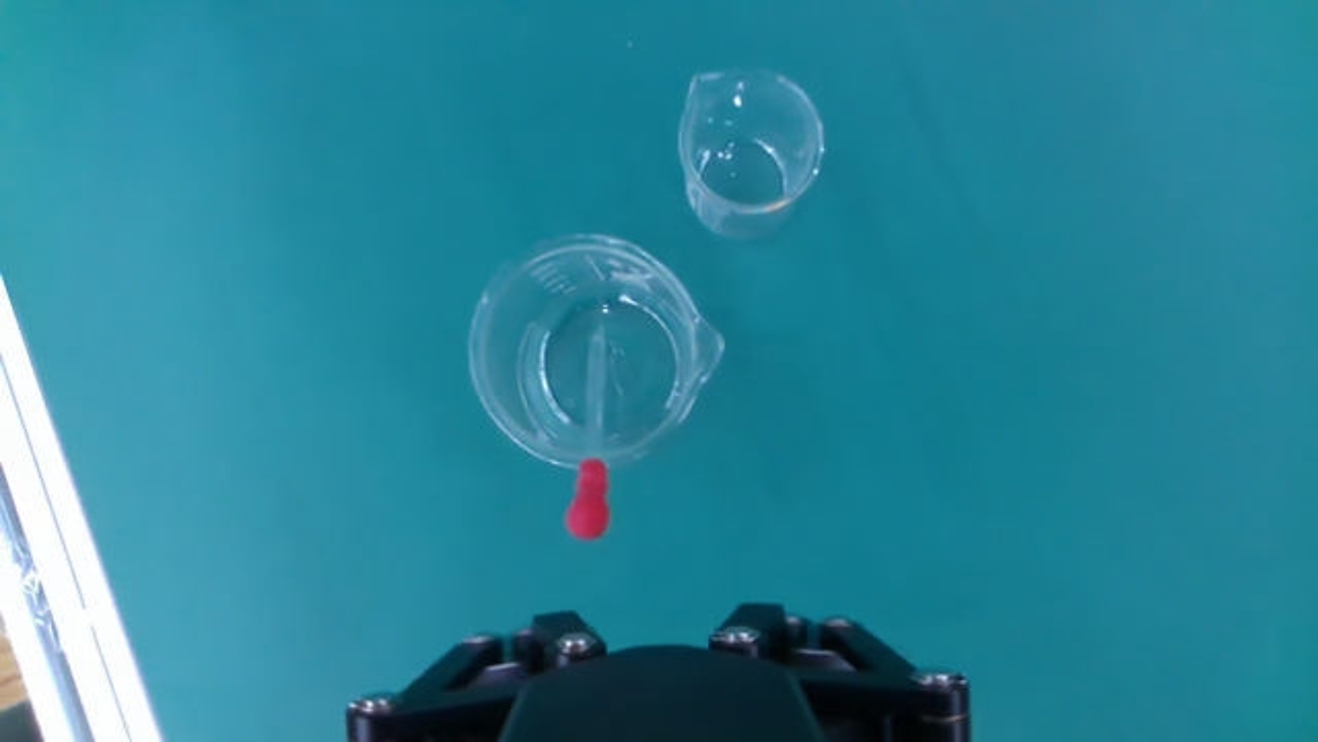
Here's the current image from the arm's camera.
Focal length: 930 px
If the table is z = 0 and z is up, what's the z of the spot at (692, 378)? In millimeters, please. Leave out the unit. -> 0
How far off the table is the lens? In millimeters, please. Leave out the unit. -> 455
